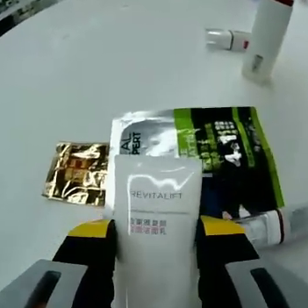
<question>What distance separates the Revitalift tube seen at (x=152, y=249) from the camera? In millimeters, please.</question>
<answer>101 millimeters</answer>
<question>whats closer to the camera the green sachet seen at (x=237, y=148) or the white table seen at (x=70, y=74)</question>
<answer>the green sachet</answer>
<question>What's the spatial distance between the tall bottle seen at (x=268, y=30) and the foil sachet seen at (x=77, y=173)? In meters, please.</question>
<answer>0.251 meters</answer>
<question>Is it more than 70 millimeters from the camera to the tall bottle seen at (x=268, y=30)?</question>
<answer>yes</answer>
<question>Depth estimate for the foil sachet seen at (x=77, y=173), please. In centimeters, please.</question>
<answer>16.5 centimeters</answer>
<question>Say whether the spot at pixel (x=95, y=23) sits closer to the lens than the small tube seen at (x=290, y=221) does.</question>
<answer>no</answer>
